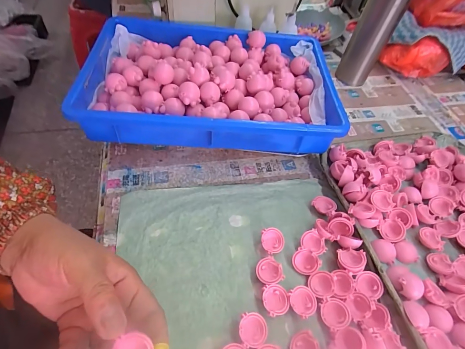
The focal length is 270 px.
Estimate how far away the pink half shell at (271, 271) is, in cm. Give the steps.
Edge pixels: (255, 270), (282, 270)
Real span ≈ 3.1 cm
Span in the image = 282 - 255 = 27 px
Distance = focal length · real span / span in the image = 270 · 3.1 / 27 = 31.0 cm
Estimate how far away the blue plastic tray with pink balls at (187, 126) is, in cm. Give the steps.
Edge pixels: (61, 104), (349, 122)
Real span ≈ 44.9 cm
Span in the image = √((349 - 61)² + (122 - 104)²) = 289 px
Distance = focal length · real span / span in the image = 270 · 44.9 / 289 = 41.9 cm
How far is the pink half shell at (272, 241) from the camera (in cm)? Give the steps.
Edge pixels: (271, 227), (271, 254)
Real span ≈ 3.3 cm
Span in the image = 254 - 227 = 27 px
Distance = focal length · real span / span in the image = 270 · 3.3 / 27 = 33.0 cm
